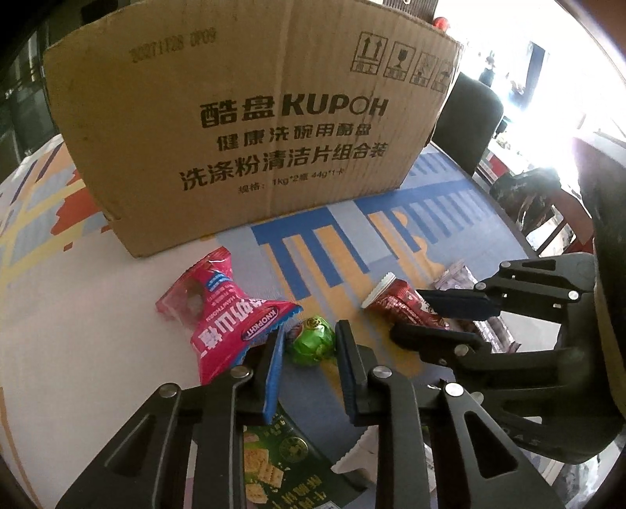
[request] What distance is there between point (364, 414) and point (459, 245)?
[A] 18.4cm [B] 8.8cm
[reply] A
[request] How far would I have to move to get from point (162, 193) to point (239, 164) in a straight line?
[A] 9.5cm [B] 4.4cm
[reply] B
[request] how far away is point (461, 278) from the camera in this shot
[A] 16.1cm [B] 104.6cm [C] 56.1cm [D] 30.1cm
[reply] A
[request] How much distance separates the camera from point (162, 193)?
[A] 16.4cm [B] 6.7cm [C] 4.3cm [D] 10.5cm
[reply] D
